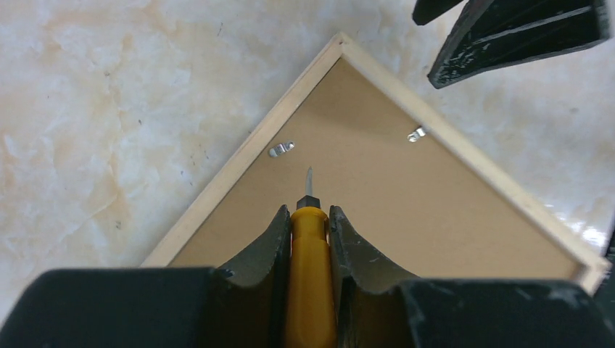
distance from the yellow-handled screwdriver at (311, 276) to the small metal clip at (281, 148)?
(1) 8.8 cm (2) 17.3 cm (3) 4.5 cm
2
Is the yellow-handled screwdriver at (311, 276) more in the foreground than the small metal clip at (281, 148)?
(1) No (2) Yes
2
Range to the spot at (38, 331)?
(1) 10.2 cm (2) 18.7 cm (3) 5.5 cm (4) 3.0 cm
4
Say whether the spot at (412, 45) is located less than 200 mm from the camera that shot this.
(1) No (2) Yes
1
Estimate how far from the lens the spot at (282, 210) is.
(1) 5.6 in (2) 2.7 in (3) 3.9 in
1
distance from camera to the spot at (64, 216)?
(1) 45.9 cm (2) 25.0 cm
2
